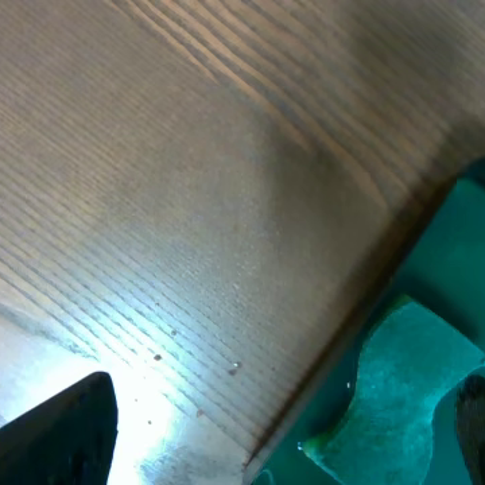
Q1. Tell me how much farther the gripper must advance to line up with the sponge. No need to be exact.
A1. 13 cm.

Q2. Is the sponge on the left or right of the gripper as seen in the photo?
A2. Right.

